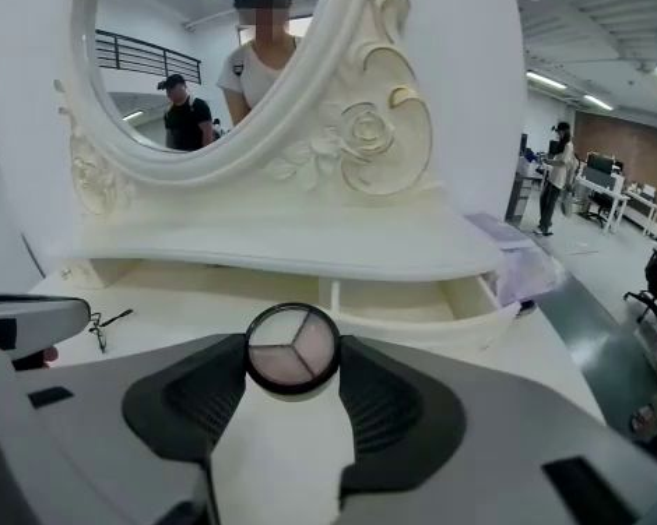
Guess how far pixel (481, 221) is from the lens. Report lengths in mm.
about 257 millimeters
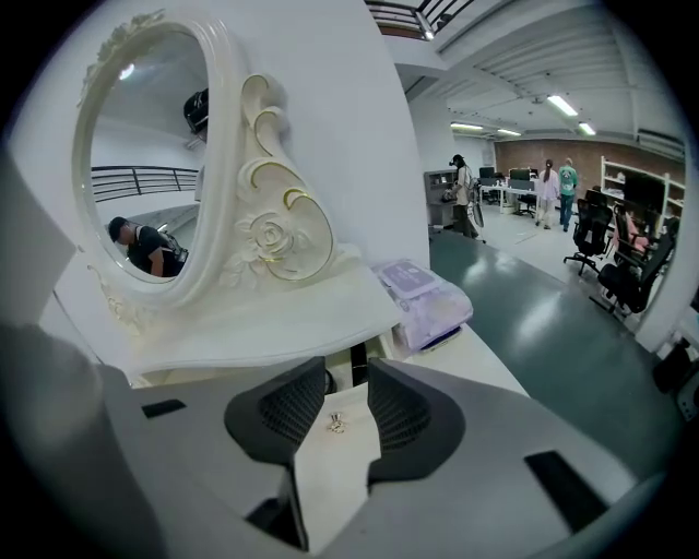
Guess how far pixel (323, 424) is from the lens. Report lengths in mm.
about 138 millimeters
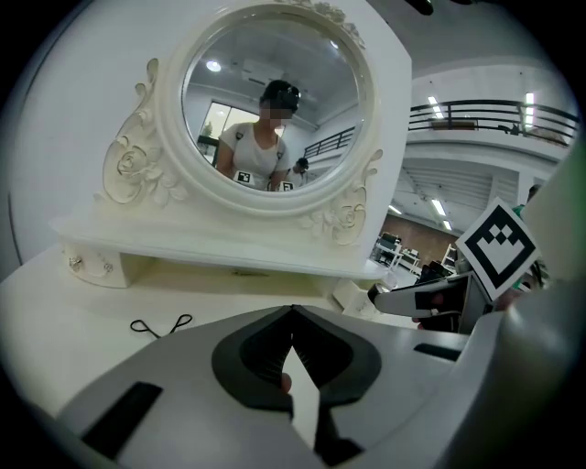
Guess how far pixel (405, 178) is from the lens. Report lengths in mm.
about 2562 millimeters
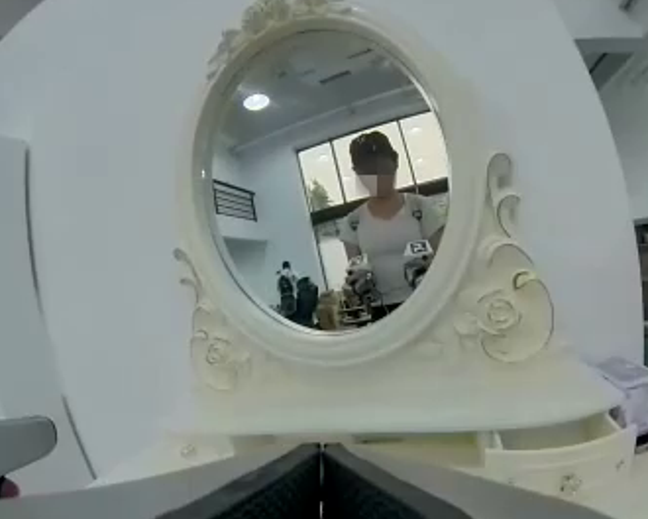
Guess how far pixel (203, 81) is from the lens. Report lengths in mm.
about 554 millimeters
